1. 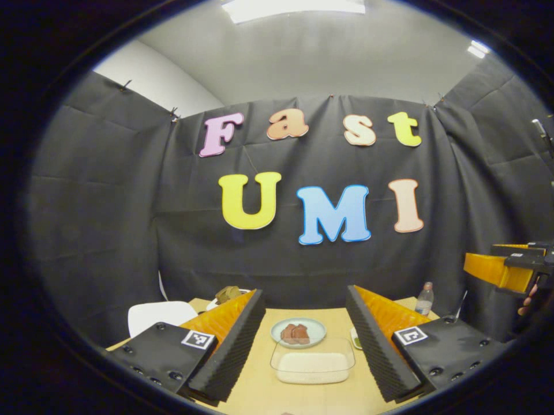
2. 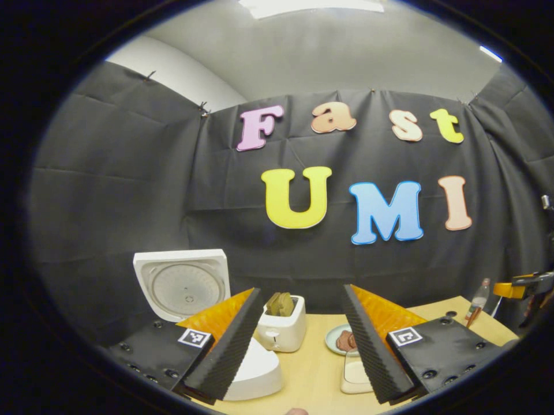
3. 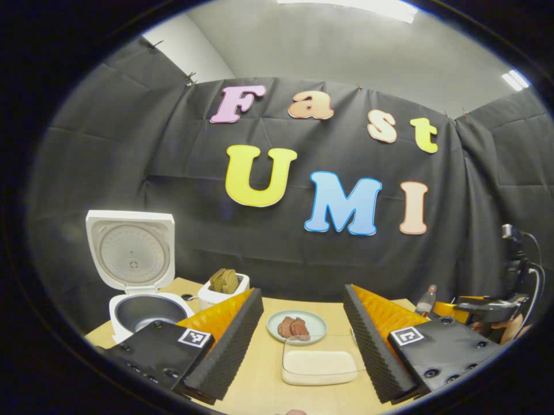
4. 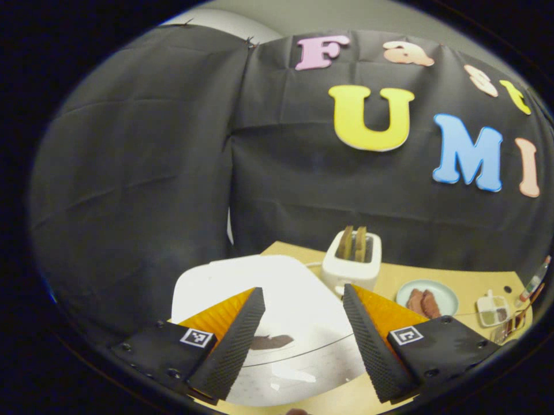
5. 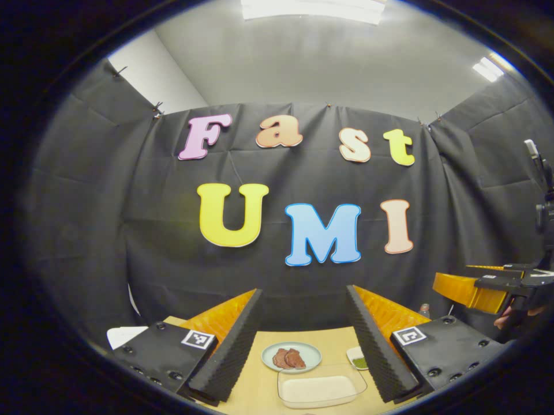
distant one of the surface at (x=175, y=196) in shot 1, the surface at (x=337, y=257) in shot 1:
The surface at (x=175, y=196) in shot 1.
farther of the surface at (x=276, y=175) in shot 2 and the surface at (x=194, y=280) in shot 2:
The surface at (x=276, y=175) in shot 2.
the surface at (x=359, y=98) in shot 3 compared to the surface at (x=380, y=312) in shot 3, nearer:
The surface at (x=380, y=312) in shot 3.
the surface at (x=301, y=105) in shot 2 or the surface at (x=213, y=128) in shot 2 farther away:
The surface at (x=213, y=128) in shot 2.
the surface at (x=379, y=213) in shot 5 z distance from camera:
0.765 metres.
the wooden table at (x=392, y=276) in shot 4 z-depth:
0.557 metres.
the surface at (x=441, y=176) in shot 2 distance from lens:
0.632 metres.
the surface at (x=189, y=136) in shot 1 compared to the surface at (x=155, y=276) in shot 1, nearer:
The surface at (x=155, y=276) in shot 1.
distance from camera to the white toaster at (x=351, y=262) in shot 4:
0.389 metres.
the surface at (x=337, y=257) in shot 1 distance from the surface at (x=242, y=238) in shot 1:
0.518 metres.
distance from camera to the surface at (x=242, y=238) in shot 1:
0.971 metres.
